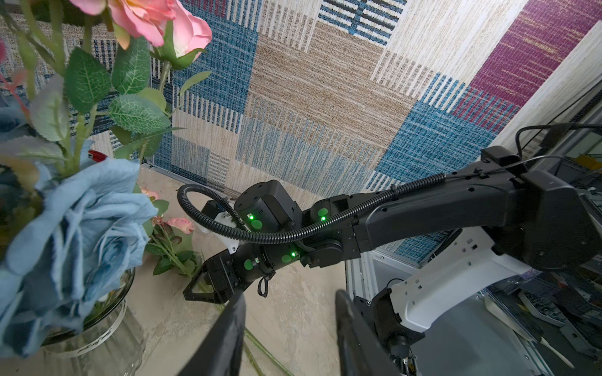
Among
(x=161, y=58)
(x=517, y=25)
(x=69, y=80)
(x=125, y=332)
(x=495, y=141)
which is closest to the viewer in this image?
(x=69, y=80)

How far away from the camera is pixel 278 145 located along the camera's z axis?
2.024 feet

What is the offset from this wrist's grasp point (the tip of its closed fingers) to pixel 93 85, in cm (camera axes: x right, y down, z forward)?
(-13.0, -11.0, 4.2)

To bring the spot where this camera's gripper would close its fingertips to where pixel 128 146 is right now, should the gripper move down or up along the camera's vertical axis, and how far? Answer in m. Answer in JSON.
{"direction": "up", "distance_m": 0.080}

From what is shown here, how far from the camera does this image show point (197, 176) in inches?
28.90

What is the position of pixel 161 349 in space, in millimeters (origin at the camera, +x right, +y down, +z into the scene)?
(-213, 257, 345)

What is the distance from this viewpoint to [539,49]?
0.42 meters

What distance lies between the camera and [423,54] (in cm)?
44.8

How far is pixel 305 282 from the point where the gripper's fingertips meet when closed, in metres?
0.48

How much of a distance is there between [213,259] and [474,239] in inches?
14.67

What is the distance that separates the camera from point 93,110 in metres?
0.15

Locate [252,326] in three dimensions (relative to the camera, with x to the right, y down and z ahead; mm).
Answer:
(-76, 268, 417)

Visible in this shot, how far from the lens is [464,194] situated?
8.90 inches

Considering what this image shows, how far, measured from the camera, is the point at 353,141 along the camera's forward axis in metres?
0.57

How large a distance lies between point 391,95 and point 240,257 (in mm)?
468

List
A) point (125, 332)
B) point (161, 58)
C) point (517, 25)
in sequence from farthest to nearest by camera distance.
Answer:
point (517, 25) > point (125, 332) > point (161, 58)

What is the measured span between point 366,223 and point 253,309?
32.7 cm

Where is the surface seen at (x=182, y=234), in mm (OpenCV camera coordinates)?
(-235, 104, 454)

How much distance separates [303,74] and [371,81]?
16.1cm

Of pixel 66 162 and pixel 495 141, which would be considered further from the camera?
pixel 495 141

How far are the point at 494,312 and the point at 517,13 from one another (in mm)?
738

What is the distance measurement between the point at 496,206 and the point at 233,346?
0.943 feet

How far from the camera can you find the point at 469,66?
1.466 ft

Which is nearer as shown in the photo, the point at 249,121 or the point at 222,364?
the point at 222,364

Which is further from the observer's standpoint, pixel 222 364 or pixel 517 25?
pixel 517 25

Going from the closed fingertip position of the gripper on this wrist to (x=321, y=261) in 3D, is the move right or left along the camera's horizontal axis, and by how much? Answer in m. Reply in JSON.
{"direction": "right", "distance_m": 0.040}

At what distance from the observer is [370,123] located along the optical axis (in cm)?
53.6
